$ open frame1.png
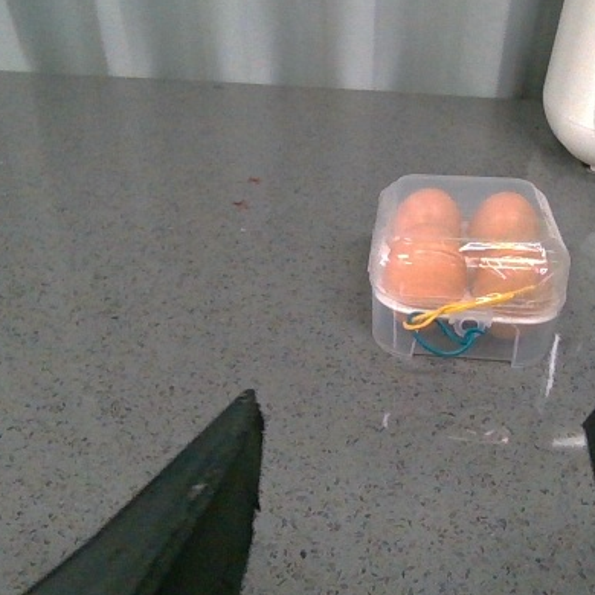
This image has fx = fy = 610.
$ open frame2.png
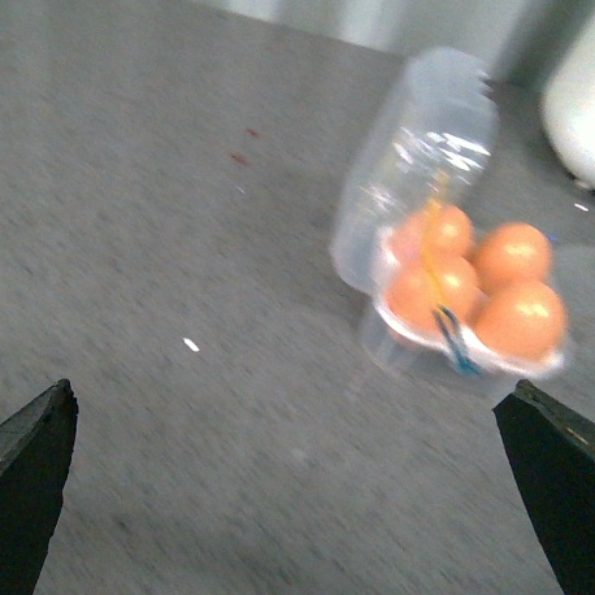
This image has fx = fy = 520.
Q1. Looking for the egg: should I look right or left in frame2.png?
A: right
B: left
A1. A

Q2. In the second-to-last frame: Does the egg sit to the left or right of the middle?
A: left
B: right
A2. B

